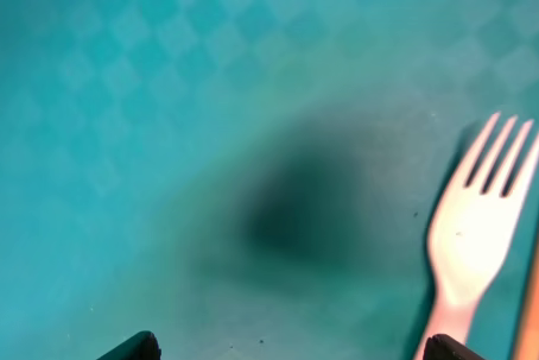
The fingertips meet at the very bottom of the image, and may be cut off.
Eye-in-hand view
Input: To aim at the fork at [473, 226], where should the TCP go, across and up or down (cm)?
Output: 5.9 centimeters to the right, 1.5 centimeters up
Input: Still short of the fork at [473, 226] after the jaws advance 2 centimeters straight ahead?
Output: yes
